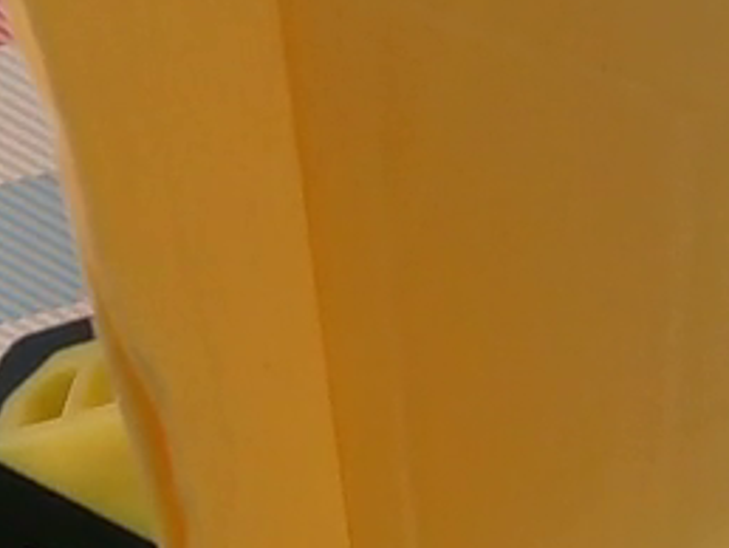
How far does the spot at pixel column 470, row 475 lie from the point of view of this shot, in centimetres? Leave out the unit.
8.5
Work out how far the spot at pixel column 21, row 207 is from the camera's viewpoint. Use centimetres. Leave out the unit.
70.9
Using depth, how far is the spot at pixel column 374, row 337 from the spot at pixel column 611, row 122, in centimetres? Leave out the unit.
2.2
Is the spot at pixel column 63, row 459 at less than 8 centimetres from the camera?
No.
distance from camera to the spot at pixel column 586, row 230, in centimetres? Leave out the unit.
7.7
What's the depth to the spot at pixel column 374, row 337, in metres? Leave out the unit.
0.080
